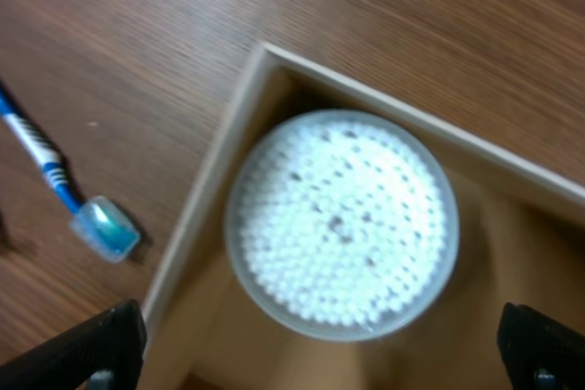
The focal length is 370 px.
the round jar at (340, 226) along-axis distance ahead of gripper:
4 cm
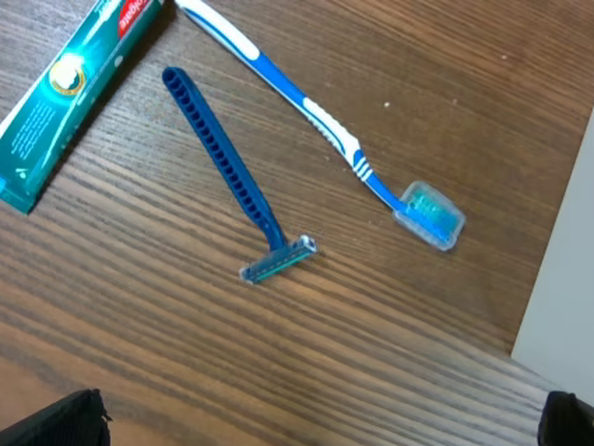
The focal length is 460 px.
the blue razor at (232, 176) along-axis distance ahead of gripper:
15 cm
